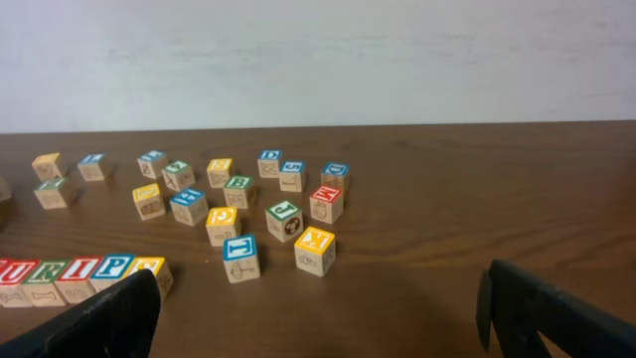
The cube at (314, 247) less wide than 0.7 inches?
nope
